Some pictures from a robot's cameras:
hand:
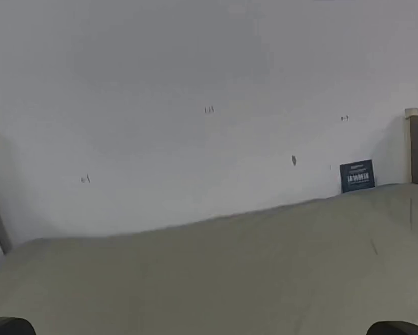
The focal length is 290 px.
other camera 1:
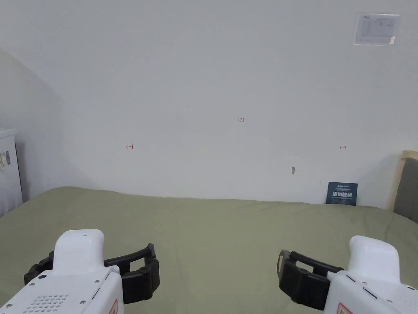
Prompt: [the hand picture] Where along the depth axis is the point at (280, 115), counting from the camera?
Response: About 123 cm.

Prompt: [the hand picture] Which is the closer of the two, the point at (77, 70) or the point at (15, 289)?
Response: The point at (15, 289) is closer to the camera.

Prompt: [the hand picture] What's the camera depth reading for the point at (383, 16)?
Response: The depth is 112 cm.

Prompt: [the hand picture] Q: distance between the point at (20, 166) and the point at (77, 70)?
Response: Approximately 59 cm.

